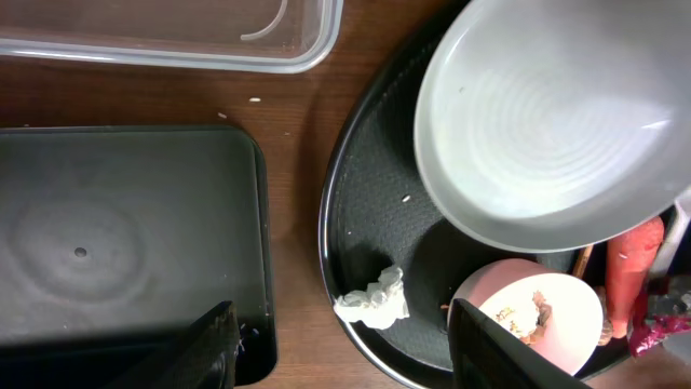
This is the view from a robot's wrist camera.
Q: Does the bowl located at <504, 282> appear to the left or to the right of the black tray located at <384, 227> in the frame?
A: Right
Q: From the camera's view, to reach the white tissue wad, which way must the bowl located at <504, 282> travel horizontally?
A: Left
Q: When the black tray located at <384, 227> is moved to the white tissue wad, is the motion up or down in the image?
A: Down
